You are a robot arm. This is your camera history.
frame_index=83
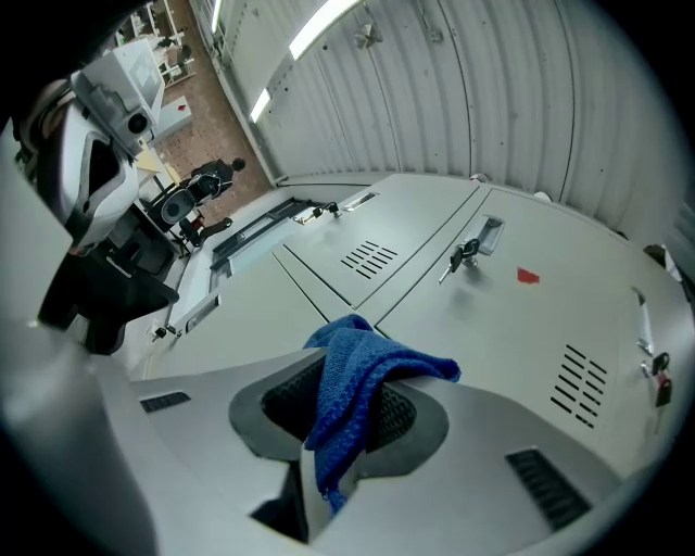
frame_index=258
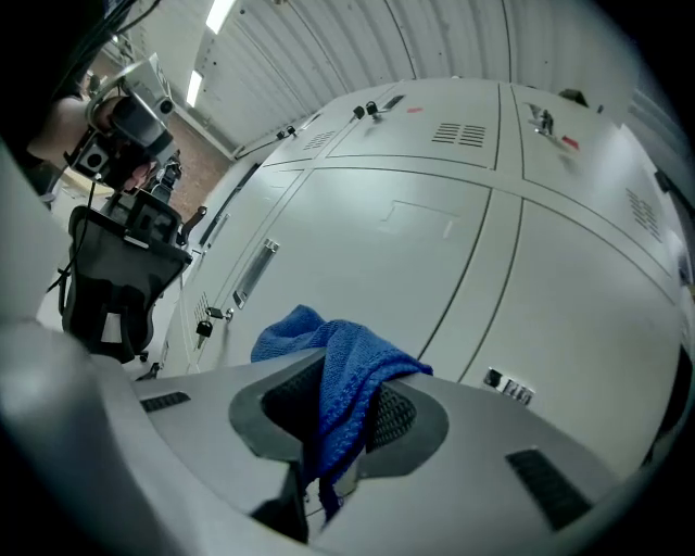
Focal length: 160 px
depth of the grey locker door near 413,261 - 12.8 centimetres
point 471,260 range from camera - 10.7 centimetres
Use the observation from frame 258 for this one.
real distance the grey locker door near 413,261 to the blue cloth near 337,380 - 10.2 centimetres
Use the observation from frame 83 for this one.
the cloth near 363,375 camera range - 7.5 centimetres
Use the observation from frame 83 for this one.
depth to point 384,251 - 23.8 centimetres
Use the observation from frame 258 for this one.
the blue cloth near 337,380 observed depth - 8.0 centimetres
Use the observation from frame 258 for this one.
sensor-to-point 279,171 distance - 33.2 centimetres
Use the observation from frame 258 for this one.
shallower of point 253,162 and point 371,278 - point 371,278
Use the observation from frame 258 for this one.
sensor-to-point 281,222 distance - 23.4 centimetres
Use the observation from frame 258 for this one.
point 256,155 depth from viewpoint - 269.0 centimetres
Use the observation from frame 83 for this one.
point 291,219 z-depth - 276.7 centimetres
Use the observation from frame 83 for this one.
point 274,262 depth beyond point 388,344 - 22.1 centimetres
